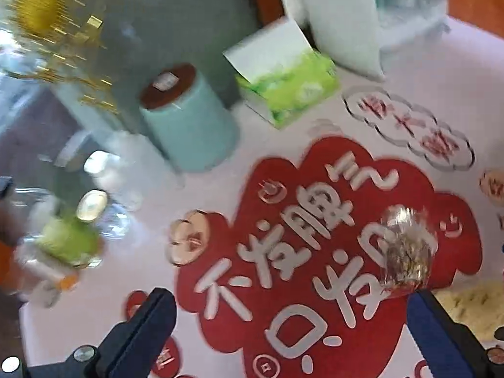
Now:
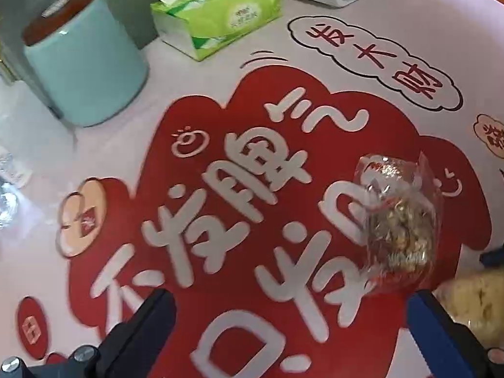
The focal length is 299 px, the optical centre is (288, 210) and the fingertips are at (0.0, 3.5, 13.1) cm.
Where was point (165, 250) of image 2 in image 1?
[253, 264]
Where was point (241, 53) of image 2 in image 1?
[308, 120]
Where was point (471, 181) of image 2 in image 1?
[470, 225]
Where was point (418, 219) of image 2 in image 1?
[418, 251]
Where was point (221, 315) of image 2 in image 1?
[287, 307]
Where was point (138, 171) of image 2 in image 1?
[235, 209]
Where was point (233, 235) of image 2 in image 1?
[300, 257]
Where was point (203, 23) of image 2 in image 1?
[279, 100]
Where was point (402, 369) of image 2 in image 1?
[403, 352]
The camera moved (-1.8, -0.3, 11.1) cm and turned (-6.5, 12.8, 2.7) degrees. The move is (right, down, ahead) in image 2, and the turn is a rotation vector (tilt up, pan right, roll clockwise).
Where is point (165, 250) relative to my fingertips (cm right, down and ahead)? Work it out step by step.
Match in image 1: (253, 264)
Lens distortion: too large to triangulate
Depth ≈ 20.7 cm
Right of the camera ≈ -9.0 cm
Down from the camera ≈ 3.0 cm
Offset = (right, down, depth) − fingertips = (-9.0, 3.0, 20.7) − (0.0, 3.5, 13.1) = (-9.0, -0.5, 7.6) cm
If I closed now, would that point be between the fingertips? no
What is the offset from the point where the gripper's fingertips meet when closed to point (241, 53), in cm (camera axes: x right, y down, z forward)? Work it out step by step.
Match in image 1: (308, 120)
Lens distortion: too large to triangulate
Depth ≈ 29.3 cm
Right of the camera ≈ -5.2 cm
Down from the camera ≈ -17.2 cm
Offset = (right, down, depth) − fingertips = (-5.2, -17.2, 29.3) − (0.0, 3.5, 13.1) = (-5.2, -20.7, 16.2) cm
If I closed now, would that point be between the fingertips? no
